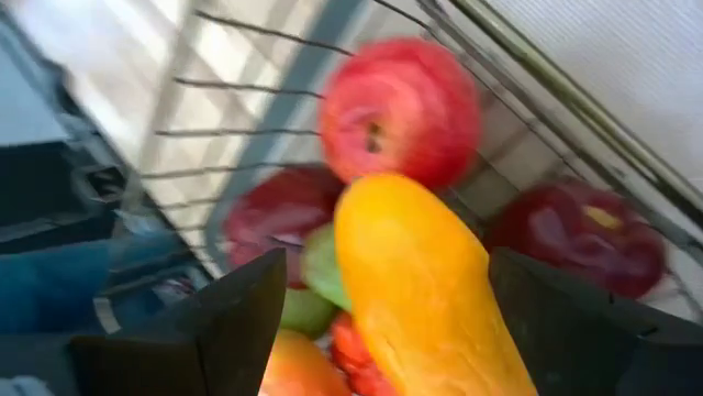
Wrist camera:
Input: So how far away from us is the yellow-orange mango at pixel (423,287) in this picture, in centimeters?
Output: 11.3cm
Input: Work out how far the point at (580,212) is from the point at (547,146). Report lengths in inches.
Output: 2.2in
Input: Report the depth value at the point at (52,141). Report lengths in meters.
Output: 2.107m
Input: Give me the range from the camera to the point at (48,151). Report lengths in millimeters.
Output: 2061mm
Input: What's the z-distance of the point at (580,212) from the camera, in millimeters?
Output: 141mm
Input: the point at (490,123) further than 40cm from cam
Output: No
